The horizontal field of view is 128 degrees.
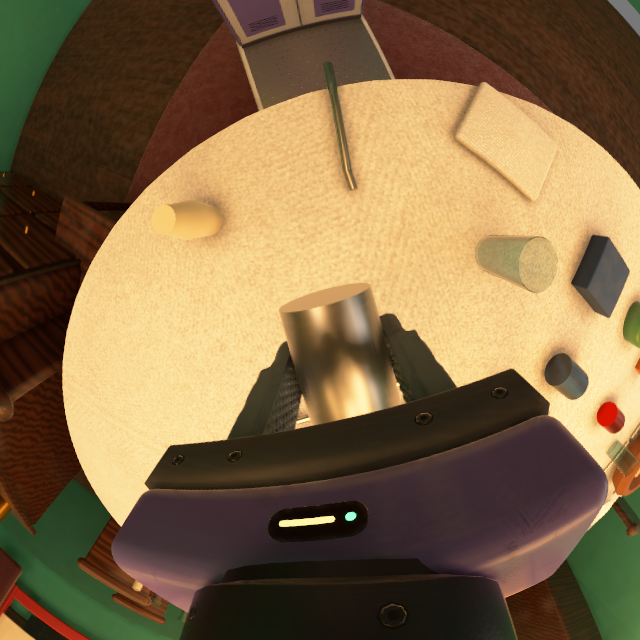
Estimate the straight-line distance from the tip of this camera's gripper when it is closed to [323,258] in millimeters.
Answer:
262

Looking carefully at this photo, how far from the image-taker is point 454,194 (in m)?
0.380

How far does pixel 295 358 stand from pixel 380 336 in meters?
0.045

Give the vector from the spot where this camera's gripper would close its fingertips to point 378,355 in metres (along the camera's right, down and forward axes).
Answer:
(0.015, 0.002, -0.045)

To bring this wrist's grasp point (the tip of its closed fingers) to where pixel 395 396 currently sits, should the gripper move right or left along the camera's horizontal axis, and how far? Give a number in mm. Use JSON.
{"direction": "right", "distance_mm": 28}

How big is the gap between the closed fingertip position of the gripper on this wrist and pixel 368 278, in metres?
0.263

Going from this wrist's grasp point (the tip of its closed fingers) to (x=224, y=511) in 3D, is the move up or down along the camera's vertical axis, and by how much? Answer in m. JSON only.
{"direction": "down", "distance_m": 0.026}

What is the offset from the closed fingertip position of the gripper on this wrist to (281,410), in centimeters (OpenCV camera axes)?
(-3.0, 2.4, -6.5)

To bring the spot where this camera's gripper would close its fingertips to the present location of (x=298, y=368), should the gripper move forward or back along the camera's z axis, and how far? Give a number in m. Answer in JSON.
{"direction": "back", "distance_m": 0.038}

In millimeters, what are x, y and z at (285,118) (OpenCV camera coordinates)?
(-52, -305, 358)

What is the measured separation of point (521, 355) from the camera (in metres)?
0.454

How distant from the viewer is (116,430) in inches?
22.49

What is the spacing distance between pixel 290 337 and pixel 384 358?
49 millimetres

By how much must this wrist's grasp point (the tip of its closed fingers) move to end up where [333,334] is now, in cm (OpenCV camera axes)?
(-0.7, -0.9, -5.5)

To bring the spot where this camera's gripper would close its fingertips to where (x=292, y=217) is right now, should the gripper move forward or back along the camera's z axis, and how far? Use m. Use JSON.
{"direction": "forward", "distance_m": 0.221}

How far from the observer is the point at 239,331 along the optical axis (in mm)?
466

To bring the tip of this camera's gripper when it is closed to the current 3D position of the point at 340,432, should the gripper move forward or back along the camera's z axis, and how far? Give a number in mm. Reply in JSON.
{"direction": "back", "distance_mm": 116}

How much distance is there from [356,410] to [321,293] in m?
0.067

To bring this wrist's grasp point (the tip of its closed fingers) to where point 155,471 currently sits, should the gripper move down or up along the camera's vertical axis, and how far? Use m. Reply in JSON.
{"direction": "down", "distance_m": 0.030}

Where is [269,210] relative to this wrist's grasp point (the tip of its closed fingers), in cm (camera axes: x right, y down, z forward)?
(-8.9, -18.0, 21.9)
